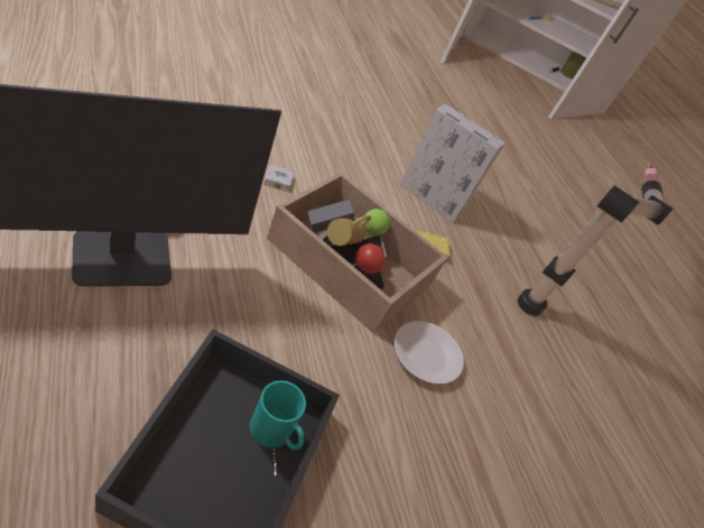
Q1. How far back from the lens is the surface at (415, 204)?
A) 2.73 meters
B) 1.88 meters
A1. B) 1.88 meters

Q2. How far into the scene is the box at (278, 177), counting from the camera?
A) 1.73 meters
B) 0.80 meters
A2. A) 1.73 meters

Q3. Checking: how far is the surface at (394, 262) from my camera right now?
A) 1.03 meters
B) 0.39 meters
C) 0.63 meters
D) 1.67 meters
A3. D) 1.67 meters

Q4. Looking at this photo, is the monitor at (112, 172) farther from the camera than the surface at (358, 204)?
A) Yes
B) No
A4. B) No

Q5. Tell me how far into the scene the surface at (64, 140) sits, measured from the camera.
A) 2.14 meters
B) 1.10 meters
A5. B) 1.10 meters

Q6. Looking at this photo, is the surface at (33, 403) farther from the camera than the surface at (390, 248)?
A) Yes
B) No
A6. B) No

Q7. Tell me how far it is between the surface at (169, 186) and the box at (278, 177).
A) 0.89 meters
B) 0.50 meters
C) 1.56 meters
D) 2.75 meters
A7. B) 0.50 meters

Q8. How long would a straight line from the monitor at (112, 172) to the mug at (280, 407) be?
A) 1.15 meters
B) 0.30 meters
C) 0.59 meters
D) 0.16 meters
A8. C) 0.59 meters

